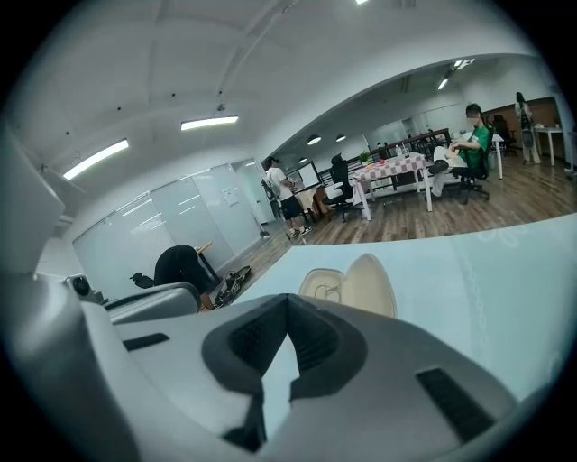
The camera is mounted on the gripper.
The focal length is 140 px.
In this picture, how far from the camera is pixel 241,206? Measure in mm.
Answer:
I'd estimate 3548 mm.
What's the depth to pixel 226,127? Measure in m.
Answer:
Close to 3.276 m.
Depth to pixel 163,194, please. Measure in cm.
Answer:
I'd say 230.2 cm.
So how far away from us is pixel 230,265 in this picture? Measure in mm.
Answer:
Depth: 2927 mm.
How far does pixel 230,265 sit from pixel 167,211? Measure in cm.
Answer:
186.4 cm or so.
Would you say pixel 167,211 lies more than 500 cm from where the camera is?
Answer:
No
